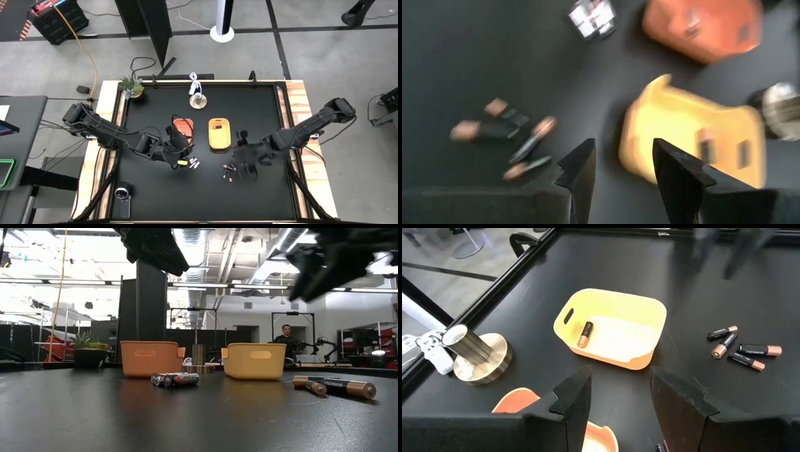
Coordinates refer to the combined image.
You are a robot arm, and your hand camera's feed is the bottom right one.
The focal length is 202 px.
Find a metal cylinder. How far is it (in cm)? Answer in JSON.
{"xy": [473, 353], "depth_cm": 33.7}
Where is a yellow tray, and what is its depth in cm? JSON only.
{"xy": [613, 334], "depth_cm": 36.3}
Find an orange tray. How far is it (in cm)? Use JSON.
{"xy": [517, 399], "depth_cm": 26.6}
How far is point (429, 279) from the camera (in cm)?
229.6
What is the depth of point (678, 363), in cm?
31.5
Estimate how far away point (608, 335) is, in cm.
36.3
